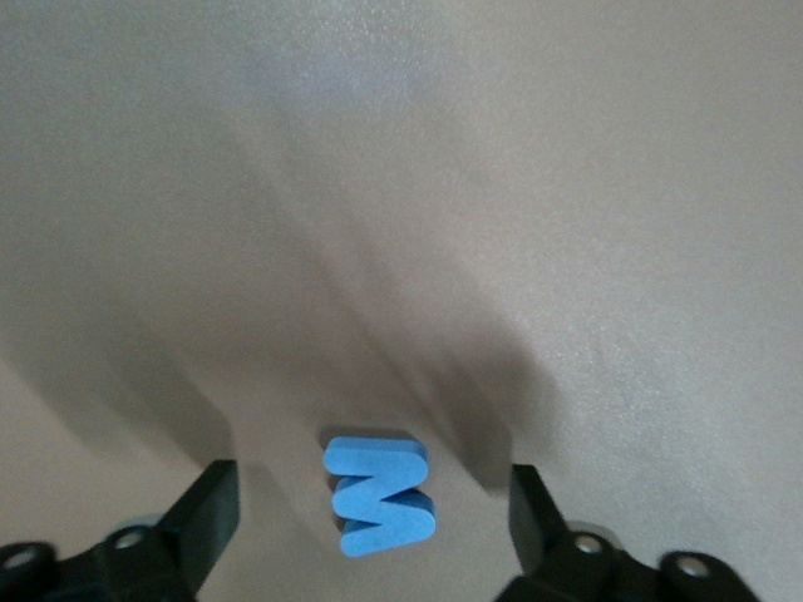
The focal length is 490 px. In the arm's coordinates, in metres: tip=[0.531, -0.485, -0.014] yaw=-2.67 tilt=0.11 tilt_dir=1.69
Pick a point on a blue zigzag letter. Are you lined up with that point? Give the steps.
Blue zigzag letter: pixel (385, 514)
Spot straight below the gripper: (374, 490)
Gap right in the picture ≈ 0.005 m
Gap up in the picture ≈ 0.000 m
Picture right, in the arm's axes = (cos(yaw), sin(yaw)) = (cos(-2.67), sin(-2.67)) = (-0.891, -0.454)
Picture up, in the arm's axes = (-sin(yaw), cos(yaw)) = (0.454, -0.891)
Move = gap right × picture right + gap up × picture up = 0.005 × (-0.891, -0.454) + 0.000 × (0.454, -0.891) = (-0.004, -0.002) m
Target = tip + move = (0.531, -0.485) + (-0.004, -0.002) = (0.527, -0.487) m
Length of the move = √((-0.004)² + (-0.002)²) = 0.004 m
Lined up (within 0.02 m)? 0.004 < 0.02, so yes
